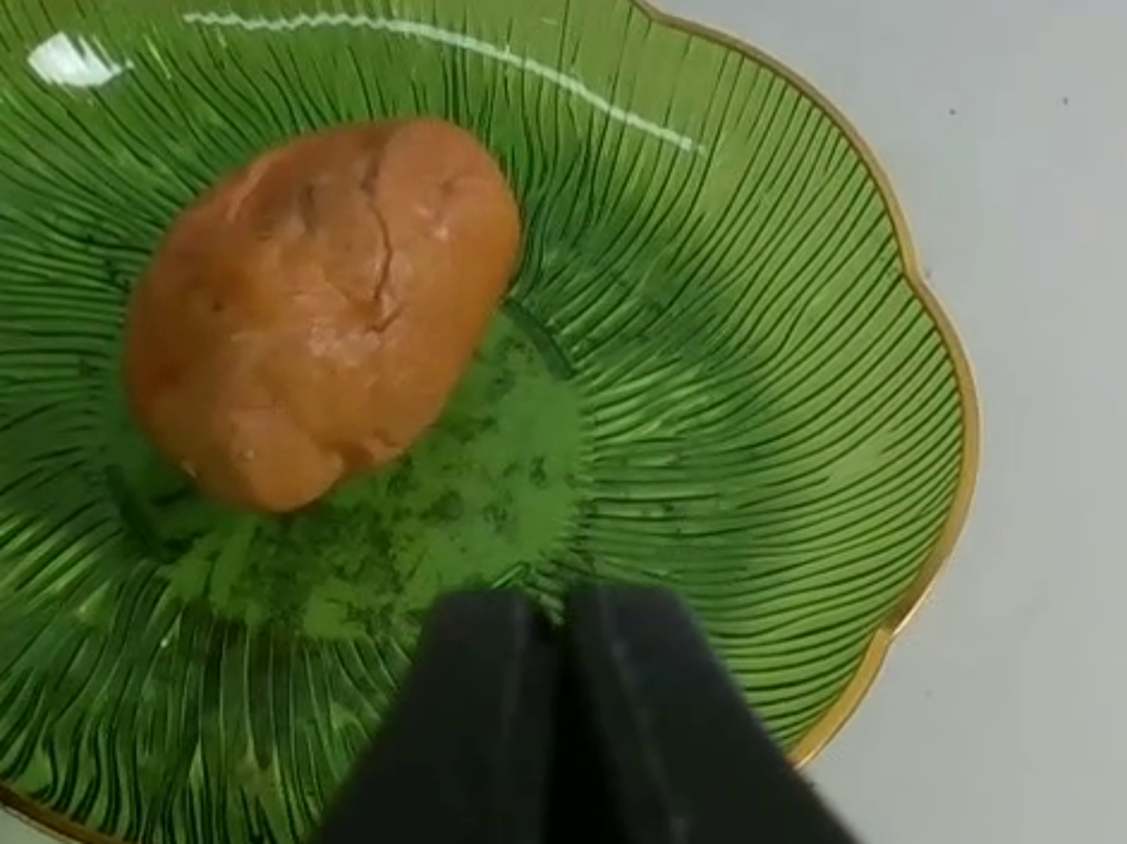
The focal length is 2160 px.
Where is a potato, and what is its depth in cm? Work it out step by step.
Pixel: (329, 276)
Opposite edges: (168, 457), (481, 145)
Apparent span = √((481 − 168)² + (457 − 145)²) = 442 px
Physical span ≈ 9.1 cm
Distance from the camera = focal length × physical span ÷ apparent span = 2160 × 9.1 ÷ 442 = 44.5 cm
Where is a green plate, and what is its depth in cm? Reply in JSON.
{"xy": [125, 641], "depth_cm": 42.1}
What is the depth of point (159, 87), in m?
0.503
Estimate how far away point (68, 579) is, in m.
0.428
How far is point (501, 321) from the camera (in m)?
0.493
